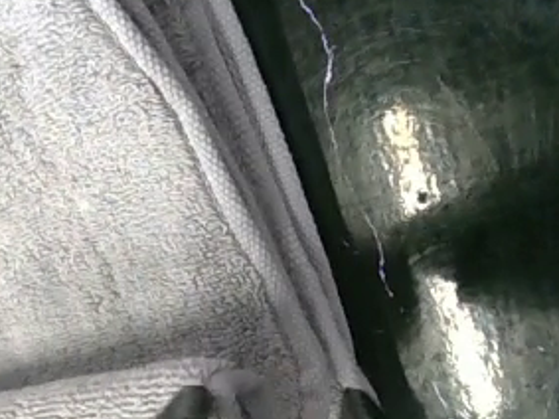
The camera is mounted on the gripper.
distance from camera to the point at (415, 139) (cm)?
16.5 cm.
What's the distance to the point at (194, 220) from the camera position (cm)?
17.9 cm.
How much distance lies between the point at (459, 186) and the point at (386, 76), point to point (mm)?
27 mm.
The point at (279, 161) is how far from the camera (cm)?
17.2 cm.
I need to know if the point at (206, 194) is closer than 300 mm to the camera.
Yes.
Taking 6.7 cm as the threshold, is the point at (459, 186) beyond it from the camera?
Yes.
